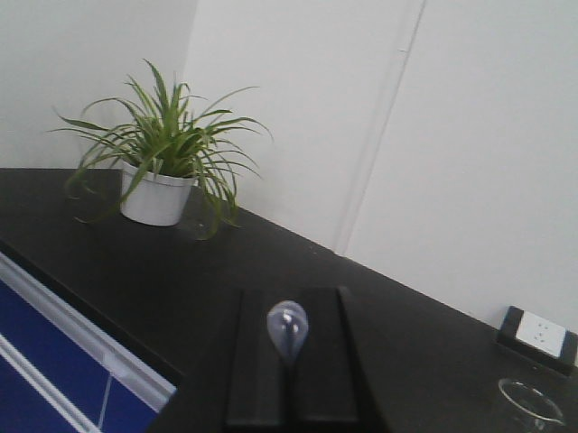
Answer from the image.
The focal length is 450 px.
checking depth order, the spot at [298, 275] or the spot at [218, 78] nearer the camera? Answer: The spot at [298, 275]
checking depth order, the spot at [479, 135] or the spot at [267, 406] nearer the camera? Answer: The spot at [267, 406]
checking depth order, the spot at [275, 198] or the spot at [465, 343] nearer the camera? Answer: The spot at [465, 343]
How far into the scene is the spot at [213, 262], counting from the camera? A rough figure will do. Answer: Approximately 38 inches
